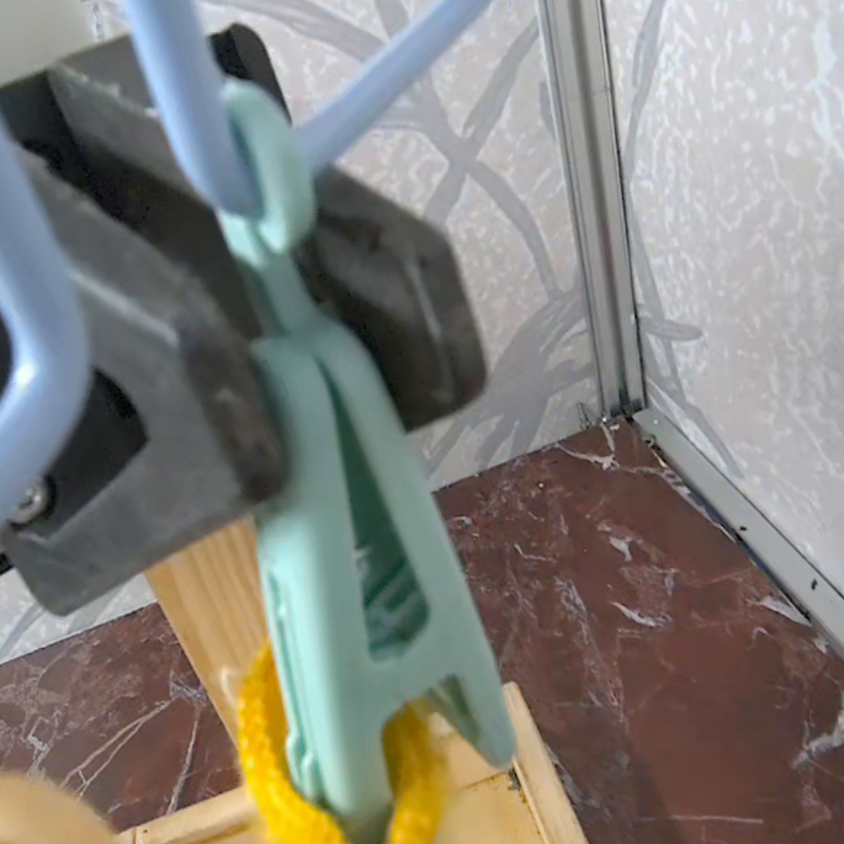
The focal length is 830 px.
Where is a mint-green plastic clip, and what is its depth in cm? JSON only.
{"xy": [376, 628], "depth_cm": 8.6}
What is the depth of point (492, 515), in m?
0.637
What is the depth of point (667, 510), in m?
0.586
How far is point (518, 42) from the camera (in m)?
0.584
